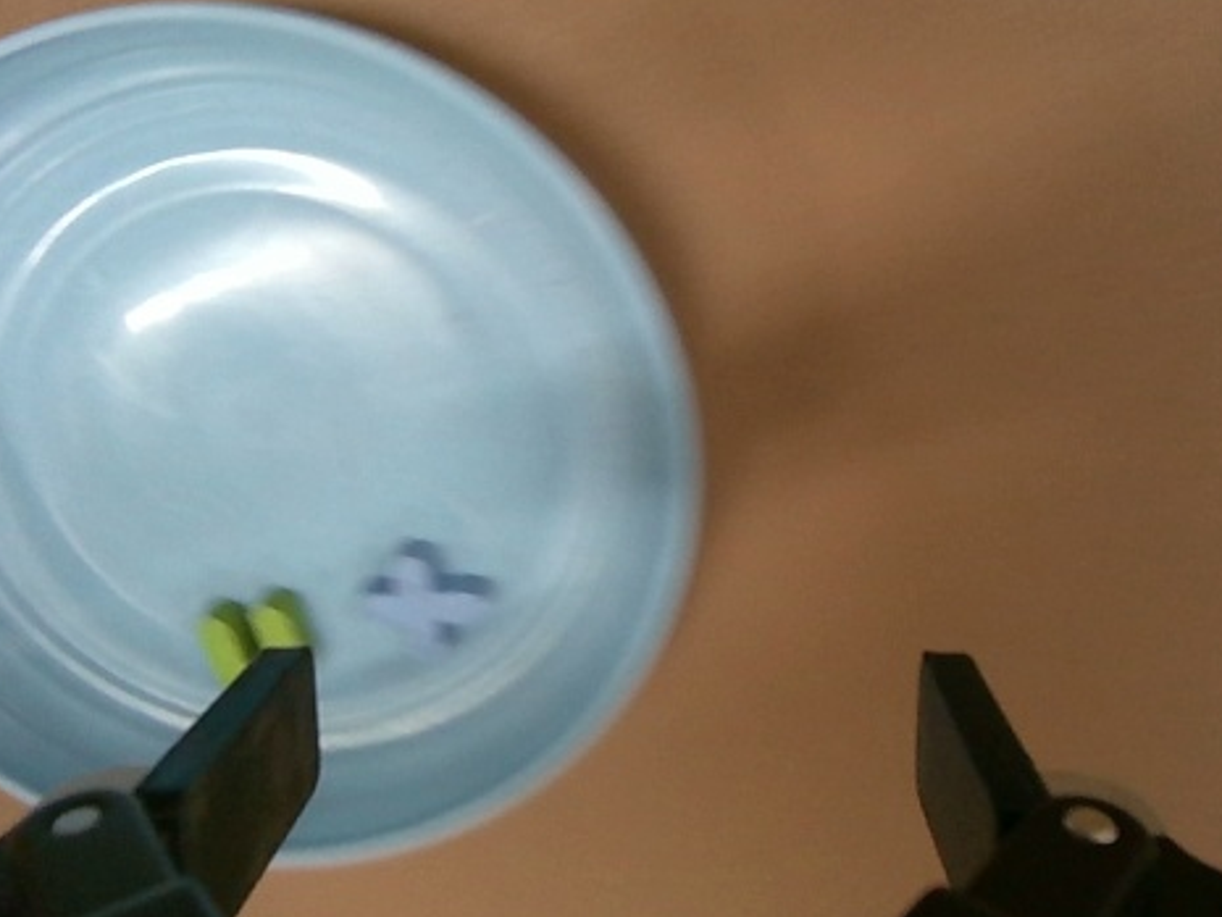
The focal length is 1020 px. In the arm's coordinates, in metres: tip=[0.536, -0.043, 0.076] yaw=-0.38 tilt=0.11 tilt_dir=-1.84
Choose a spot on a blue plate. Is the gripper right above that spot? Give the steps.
Blue plate: at (219, 306)
Going straight down, the gripper lands at: (631, 539)
Error right in the picture ≈ -0.094 m
Error up in the picture ≈ 0.053 m
Picture right, in the arm's axes = (cos(yaw), sin(yaw)) = (cos(-0.38), sin(-0.38)) = (0.929, -0.371)
Picture up, in the arm's axes = (-sin(yaw), cos(yaw)) = (0.371, 0.929)
Move = error right × picture right + error up × picture up = -0.094 × (0.929, -0.371) + 0.053 × (0.371, 0.929) = (-0.068, 0.084) m
Goal = tip + move = (0.536, -0.043) + (-0.068, 0.084) = (0.468, 0.041) m
Distance to move = √((-0.068)² + 0.084²) = 0.108 m
Lined up (within 0.02 m)? 0.108 ≥ 0.02, so no
